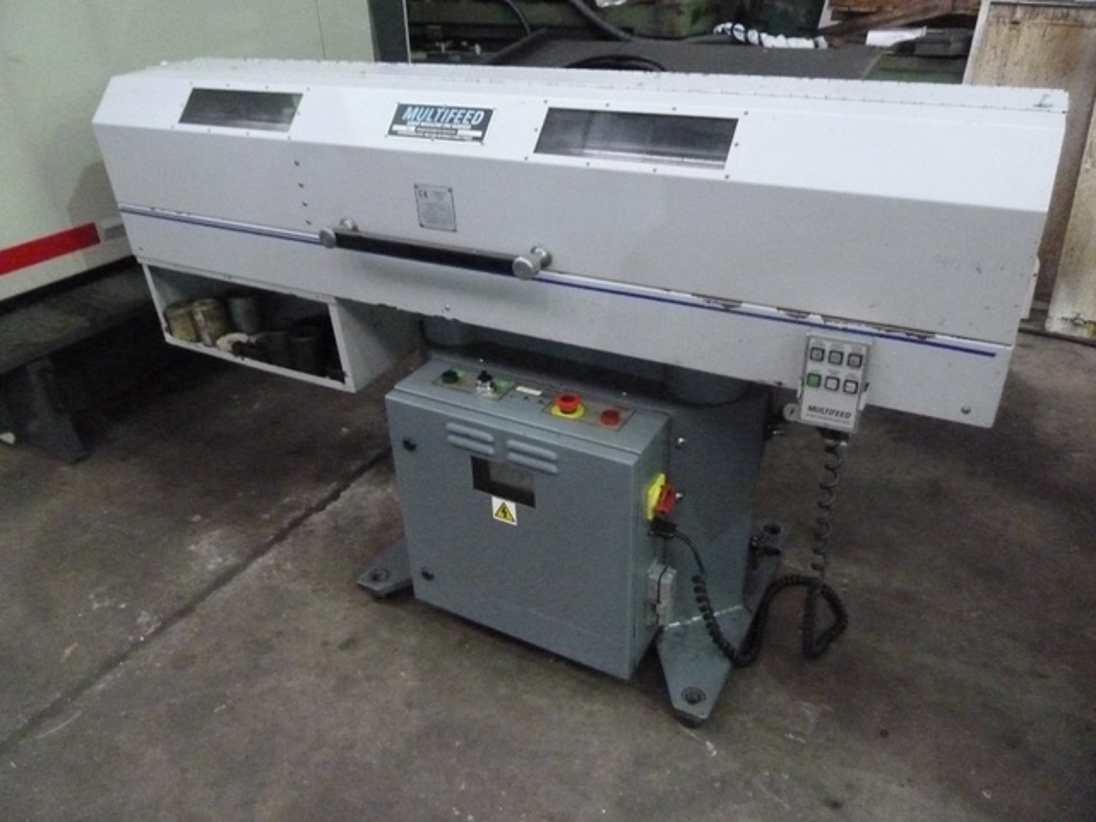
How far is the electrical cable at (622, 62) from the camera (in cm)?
280.0
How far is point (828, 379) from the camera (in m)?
1.125
